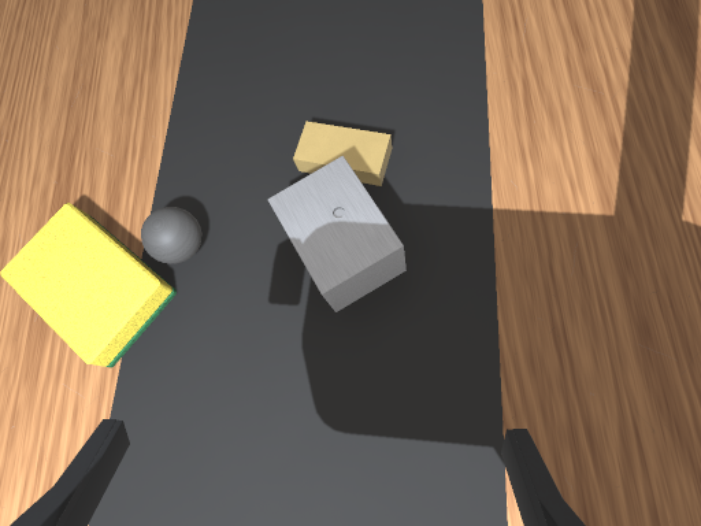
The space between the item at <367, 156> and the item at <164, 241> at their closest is 0.087 meters.
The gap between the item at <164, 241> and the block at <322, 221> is 0.063 meters.
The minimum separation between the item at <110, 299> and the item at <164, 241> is 0.009 meters.
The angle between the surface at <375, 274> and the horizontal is 90 deg.
